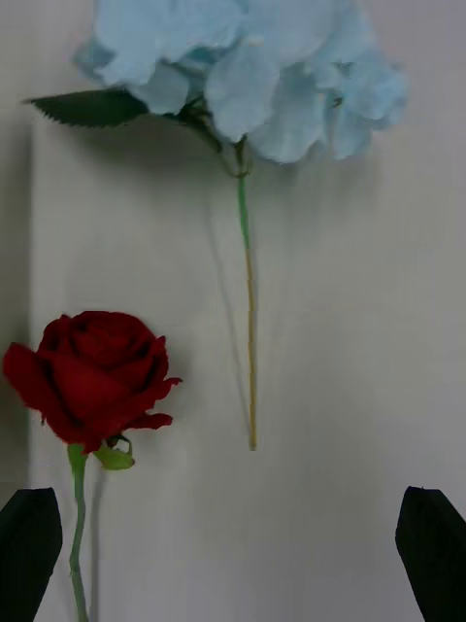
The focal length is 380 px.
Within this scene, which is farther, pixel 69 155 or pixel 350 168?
pixel 350 168

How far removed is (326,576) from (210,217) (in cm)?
27.2

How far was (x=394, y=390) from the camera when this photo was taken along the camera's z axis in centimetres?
28.5

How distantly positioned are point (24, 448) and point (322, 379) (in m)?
0.20

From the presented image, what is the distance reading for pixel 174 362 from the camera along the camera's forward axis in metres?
0.26

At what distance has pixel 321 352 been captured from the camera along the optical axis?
27.5 cm

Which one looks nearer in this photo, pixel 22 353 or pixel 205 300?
pixel 22 353

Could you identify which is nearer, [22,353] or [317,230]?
[22,353]

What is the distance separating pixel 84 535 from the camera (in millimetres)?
245

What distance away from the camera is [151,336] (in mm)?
240

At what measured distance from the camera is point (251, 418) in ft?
0.87

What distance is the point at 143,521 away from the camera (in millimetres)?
252

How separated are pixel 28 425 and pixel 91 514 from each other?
71 mm

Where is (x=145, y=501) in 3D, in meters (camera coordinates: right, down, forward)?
(-0.057, 0.127, 0.252)

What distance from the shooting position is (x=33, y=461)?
240 mm

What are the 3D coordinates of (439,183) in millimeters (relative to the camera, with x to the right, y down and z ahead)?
(163, -100, 295)

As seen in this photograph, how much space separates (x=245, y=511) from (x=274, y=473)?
0.107ft

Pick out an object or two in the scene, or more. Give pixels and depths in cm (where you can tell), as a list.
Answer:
- red rose (93, 374): 18.2 cm
- blue hydrangea (253, 79)
